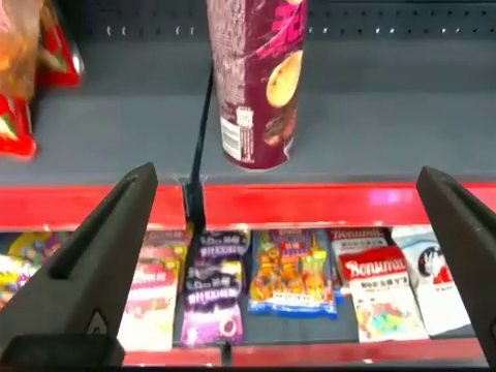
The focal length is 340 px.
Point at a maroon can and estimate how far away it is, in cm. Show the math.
Position in the image: (256, 83)
Edges: (215, 85), (299, 85)
Apparent size = 299 − 215 = 84 px
Real size ≈ 6.3 cm
Distance from the camera = focal length × real size ÷ apparent size = 340 × 6.3 ÷ 84 = 25.5 cm
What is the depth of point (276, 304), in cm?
60.0
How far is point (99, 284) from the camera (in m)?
0.079
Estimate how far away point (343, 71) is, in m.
0.421
